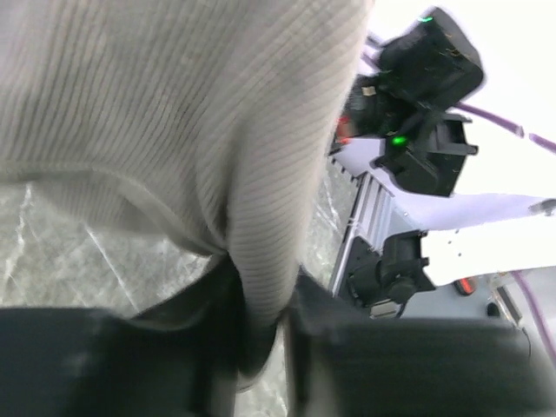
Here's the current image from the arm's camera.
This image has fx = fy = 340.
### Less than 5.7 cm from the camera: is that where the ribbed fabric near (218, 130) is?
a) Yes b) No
b)

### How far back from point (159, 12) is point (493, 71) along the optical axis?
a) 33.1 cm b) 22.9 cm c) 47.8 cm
c)

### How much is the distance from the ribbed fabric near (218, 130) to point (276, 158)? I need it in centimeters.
1.7 cm

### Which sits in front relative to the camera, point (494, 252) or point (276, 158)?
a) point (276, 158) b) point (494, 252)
a)

